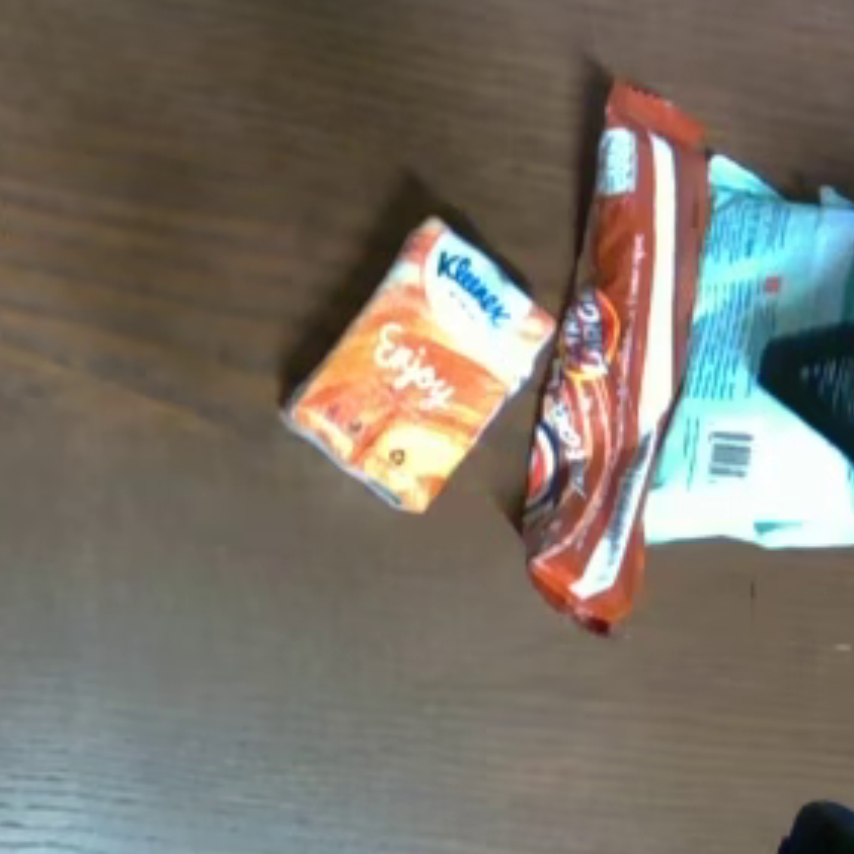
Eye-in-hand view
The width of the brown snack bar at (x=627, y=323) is 4 centimetres.
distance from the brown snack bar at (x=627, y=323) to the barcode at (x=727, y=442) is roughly 5 centimetres
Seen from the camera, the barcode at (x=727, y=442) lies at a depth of 30 centimetres.
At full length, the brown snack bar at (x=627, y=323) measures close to 16 centimetres.
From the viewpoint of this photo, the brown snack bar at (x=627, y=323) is 30 centimetres away.
